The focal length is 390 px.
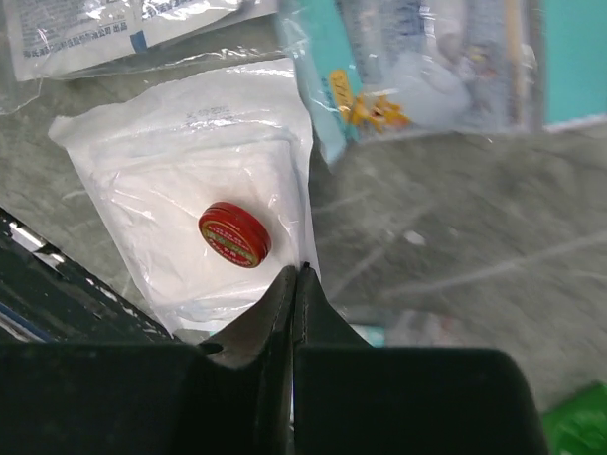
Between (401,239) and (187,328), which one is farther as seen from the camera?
(187,328)

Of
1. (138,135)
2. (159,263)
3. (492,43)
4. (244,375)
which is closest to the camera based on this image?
(244,375)

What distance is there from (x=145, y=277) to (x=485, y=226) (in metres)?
0.14

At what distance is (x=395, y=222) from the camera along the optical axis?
0.16 meters

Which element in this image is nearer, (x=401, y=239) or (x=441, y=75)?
(x=441, y=75)

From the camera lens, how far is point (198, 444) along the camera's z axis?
3.6 cm

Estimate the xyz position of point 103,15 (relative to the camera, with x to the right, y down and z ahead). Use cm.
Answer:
(-6.2, -6.6, 12.1)

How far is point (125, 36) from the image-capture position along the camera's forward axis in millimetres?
121

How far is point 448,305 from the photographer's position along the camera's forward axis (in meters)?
0.17

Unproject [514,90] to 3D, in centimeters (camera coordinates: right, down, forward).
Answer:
(6.7, -4.3, 12.1)

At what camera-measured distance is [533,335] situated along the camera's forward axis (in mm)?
172

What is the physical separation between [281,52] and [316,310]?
8.2 centimetres

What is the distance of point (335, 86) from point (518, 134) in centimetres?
6.7

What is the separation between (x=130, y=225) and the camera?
0.16 meters

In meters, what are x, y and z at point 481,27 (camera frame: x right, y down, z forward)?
(0.052, -0.059, 0.113)

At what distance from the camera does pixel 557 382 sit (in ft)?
0.60

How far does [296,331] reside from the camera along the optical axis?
87 millimetres

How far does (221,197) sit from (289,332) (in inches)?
2.76

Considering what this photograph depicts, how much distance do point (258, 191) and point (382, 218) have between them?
5.3 cm

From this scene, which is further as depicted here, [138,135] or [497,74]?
[138,135]

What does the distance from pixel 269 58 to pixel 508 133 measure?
0.281 ft

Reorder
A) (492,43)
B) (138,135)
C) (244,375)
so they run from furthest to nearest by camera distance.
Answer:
(138,135)
(492,43)
(244,375)

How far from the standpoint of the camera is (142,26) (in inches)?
4.63
